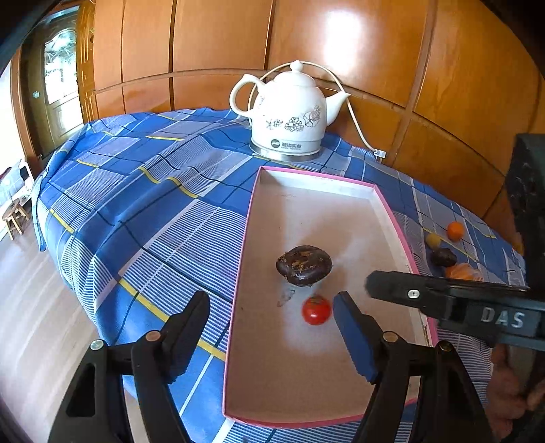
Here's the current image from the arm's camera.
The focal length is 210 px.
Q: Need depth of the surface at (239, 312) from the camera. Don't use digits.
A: Seven inches
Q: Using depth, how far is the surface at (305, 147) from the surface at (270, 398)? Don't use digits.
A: Fifteen inches
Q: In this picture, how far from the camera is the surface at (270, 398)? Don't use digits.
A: Five inches
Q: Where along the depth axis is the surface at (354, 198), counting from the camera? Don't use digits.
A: Twelve inches
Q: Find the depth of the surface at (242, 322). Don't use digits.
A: Seven inches
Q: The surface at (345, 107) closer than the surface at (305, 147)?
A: Nope
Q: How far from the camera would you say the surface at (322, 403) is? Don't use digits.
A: Five inches
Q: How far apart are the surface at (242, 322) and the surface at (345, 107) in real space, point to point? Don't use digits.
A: Twenty-one inches
